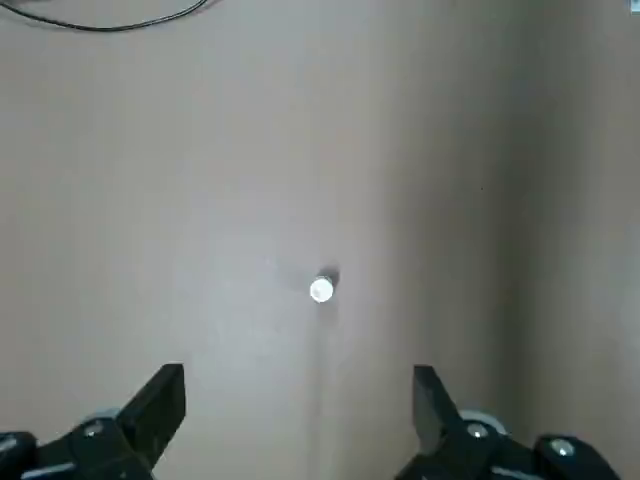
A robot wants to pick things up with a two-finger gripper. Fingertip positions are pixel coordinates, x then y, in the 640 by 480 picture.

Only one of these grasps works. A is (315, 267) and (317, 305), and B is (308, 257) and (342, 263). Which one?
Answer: A

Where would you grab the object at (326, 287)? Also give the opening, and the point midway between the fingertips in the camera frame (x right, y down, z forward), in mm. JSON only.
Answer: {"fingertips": [[305, 283], [339, 288]], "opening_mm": 52, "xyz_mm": [1, 62, 594]}

